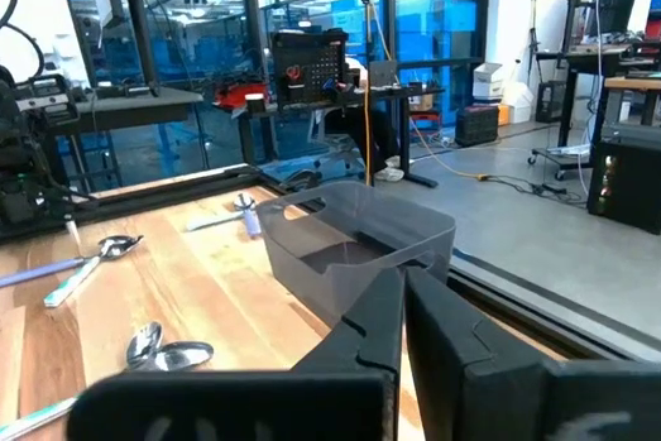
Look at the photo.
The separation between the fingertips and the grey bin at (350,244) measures 41.0 cm.
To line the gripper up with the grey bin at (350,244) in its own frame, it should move 2.8 cm to the left and 16.3 cm down.
